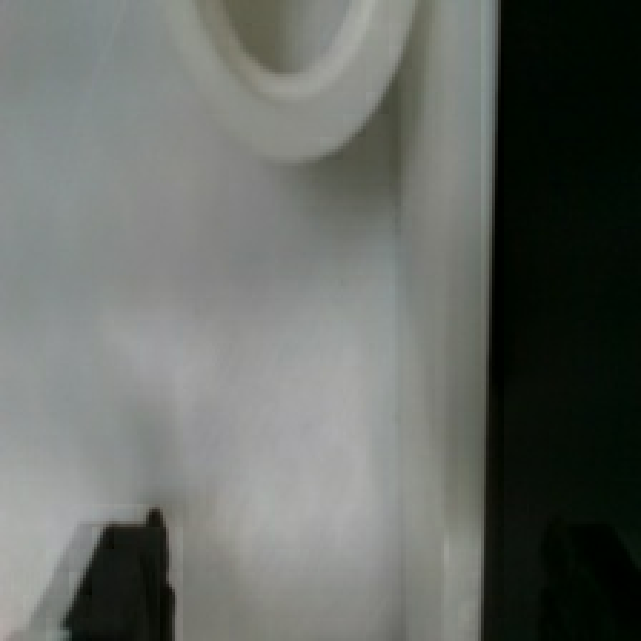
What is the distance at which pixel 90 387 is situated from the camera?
100 mm

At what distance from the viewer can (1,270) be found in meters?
0.09

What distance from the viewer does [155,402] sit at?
0.10 meters

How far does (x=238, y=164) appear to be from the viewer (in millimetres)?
95

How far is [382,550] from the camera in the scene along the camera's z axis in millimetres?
113
